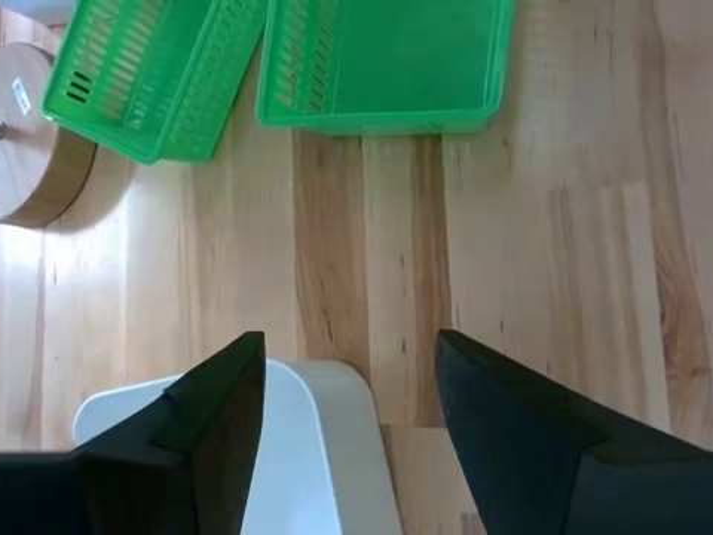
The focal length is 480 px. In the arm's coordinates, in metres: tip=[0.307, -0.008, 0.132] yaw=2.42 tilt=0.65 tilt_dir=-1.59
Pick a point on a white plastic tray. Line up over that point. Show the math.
White plastic tray: pixel (330, 430)
Where the gripper would land: (465, 343)
Gap right in the image ≈ -0.045 m
Gap up in the image ≈ -0.034 m
Image right, in the arm's axes = (cos(yaw), sin(yaw)) = (cos(2.42), sin(2.42)) = (-0.751, 0.661)
Image up, in the arm's axes = (-sin(yaw), cos(yaw)) = (-0.661, -0.751)
Move = gap right × image right + gap up × image up = -0.045 × (-0.751, 0.661) + (-0.034) × (-0.661, -0.751) = (0.056, -0.004) m
Target = tip + move = (0.307, -0.008) + (0.056, -0.004) = (0.363, -0.012) m
Length of the move = √(0.056² + (-0.004)²) = 0.056 m
Lined up before the move (within 0.02 m)? 0.056 ≥ 0.02, so no
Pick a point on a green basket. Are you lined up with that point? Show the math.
Green basket: pixel (383, 66)
Where the gripper would land: (465, 343)
Gap right in the image ≈ -0.035 m
Gap up in the image ≈ 0.155 m
Image right, in the arm's axes = (cos(yaw), sin(yaw)) = (cos(2.42), sin(2.42)) = (-0.751, 0.661)
Image up, in the arm's axes = (-sin(yaw), cos(yaw)) = (-0.661, -0.751)
Move = gap right × image right + gap up × image up = -0.035 × (-0.751, 0.661) + 0.155 × (-0.661, -0.751) = (-0.076, -0.140) m
Target = tip + move = (0.307, -0.008) + (-0.076, -0.140) = (0.231, -0.148) m
Length of the move = √((-0.076)² + (-0.140)²) = 0.159 m
Lined up (within 0.02 m)? 0.159 ≥ 0.02, so no
